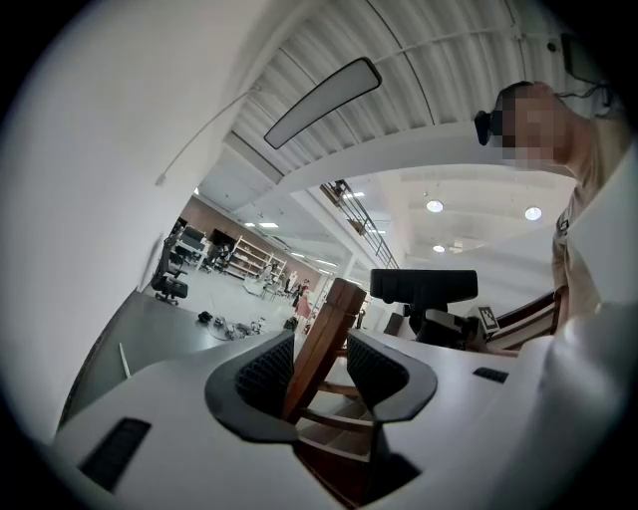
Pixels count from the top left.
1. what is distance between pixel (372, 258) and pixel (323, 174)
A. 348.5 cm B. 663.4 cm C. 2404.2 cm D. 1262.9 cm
A.
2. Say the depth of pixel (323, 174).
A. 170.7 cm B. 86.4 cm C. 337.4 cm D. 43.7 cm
A.
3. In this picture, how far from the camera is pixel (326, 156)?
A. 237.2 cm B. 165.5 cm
B.
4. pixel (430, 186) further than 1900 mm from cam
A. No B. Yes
B.
